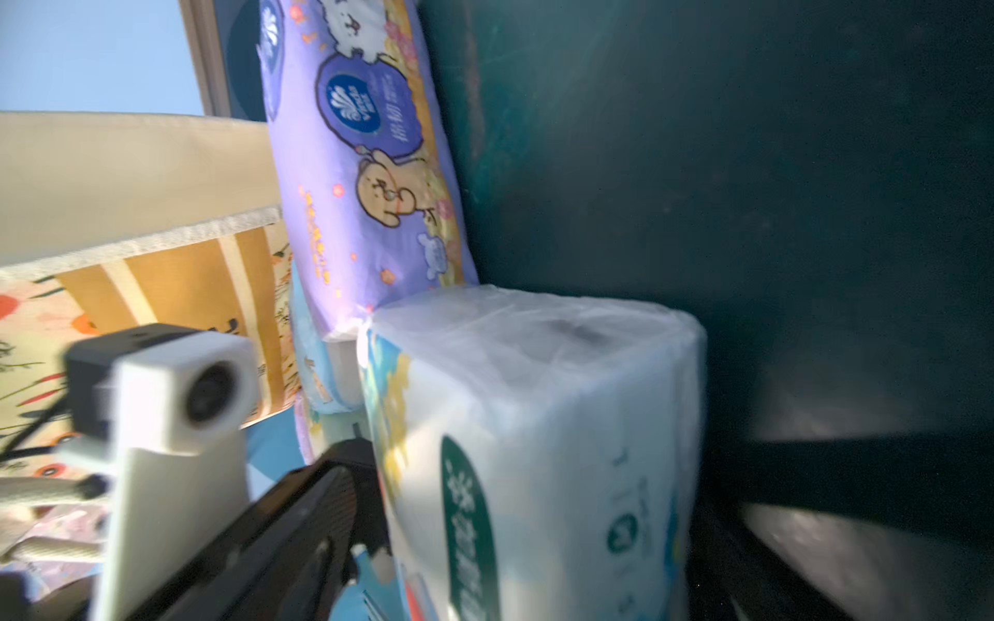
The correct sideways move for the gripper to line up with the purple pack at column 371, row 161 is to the left.
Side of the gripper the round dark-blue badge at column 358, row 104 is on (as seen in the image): left
